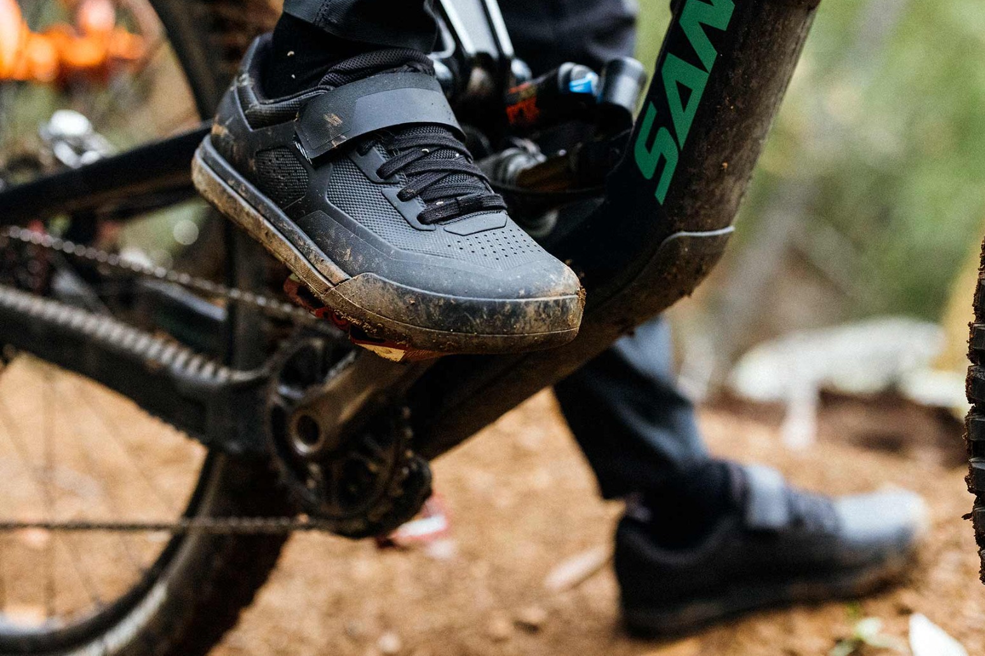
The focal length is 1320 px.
Prompt: Need depth of the muddy shoe sole at pixel (387, 294) from the camera.
A. 24.8 centimeters B. 45.6 centimeters C. 83.6 centimeters
Response: C

Prompt: length the black mountain bike shoe at pixel (386, 208) please
A. 27.6 centimeters B. 6.0 centimeters C. 12.9 centimeters
Response: A

